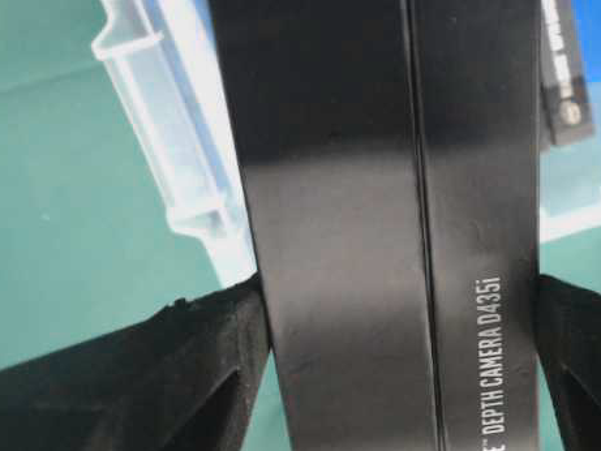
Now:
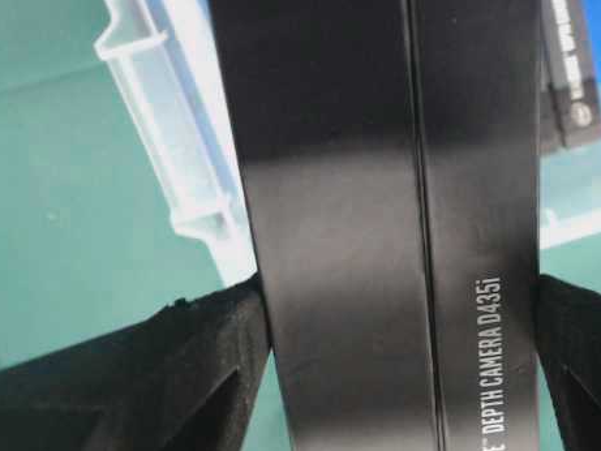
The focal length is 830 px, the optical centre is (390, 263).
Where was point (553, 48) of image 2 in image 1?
[543, 48]
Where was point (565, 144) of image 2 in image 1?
[554, 142]
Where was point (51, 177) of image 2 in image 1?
[48, 177]
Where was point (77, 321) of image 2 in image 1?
[74, 320]
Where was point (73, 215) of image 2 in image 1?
[70, 215]
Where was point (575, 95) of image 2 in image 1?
[564, 94]
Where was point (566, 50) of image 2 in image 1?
[555, 49]
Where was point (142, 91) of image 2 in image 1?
[139, 91]
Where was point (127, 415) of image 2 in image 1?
on the gripper
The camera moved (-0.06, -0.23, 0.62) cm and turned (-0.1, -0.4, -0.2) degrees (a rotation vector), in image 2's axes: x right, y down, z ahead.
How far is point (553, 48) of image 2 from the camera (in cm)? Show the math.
Same point in image 1: (543, 48)
Lens distortion: small
Corrected for the turn = (543, 48) rotated by (0.1, 0.4, 0.2) degrees = (550, 47)
Shift in x = 550 - 553 = -3 px, too small to triangulate
Depth ≈ 37.4 cm
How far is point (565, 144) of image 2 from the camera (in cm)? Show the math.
Same point in image 1: (554, 142)
Lens distortion: small
Corrected for the turn = (554, 142) rotated by (0.1, 0.4, 0.2) degrees = (560, 141)
Shift in x = 560 - 565 = -5 px, too small to triangulate
Depth ≈ 39.5 cm
